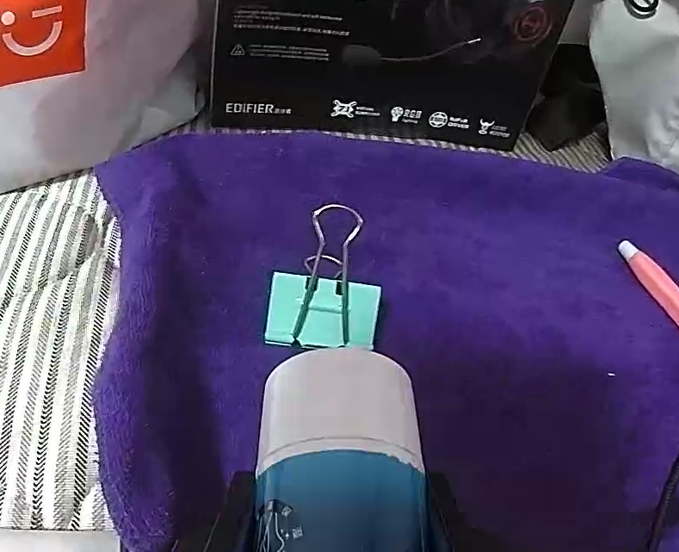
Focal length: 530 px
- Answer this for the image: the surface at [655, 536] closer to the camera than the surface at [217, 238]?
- yes
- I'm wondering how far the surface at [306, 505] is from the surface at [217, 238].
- 15.4 cm
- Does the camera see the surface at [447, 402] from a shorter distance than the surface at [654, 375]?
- yes
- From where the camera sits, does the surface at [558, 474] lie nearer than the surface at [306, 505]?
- no
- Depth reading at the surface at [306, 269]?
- 23.2 cm
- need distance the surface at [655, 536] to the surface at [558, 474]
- 4.9 cm
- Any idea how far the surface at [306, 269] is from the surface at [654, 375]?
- 17.6 cm
